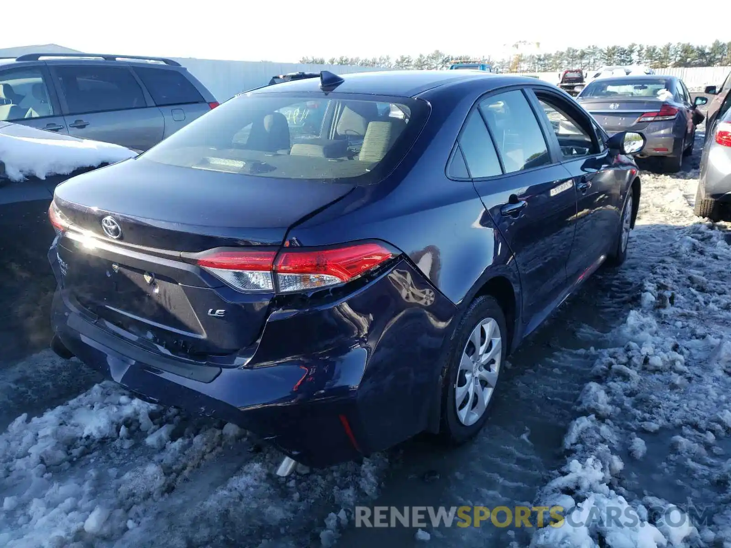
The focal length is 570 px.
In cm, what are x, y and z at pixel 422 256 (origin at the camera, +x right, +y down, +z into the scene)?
(22, -7, 218)

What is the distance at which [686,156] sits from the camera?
1086 cm

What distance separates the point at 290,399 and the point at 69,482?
1.24 meters

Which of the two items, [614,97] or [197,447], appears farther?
[614,97]

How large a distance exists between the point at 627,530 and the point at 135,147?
19.9 feet

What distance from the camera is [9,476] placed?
2480mm

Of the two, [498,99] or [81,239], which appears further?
[498,99]

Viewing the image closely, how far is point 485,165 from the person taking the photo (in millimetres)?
2754

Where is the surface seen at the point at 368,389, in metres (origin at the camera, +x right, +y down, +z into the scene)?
(0.01, 0.41, 2.00)

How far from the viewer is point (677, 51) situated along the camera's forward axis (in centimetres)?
5469

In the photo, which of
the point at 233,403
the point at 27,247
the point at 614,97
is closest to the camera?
the point at 233,403

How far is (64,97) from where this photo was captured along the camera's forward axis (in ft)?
19.7

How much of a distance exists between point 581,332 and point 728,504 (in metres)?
1.70

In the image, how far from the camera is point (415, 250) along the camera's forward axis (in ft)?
7.04

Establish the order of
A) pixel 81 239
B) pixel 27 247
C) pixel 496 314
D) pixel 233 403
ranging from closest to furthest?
pixel 233 403 → pixel 81 239 → pixel 496 314 → pixel 27 247

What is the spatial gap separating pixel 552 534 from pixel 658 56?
64.4 m

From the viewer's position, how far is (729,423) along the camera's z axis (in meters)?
2.86

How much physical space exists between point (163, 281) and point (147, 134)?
5060 mm

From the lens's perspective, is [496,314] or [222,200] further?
[496,314]

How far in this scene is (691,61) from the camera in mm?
52656

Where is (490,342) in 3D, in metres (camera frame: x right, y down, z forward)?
(0.62, 0.34, 2.81)

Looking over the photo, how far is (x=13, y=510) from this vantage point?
2295mm

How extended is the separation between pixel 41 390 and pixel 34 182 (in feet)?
4.07
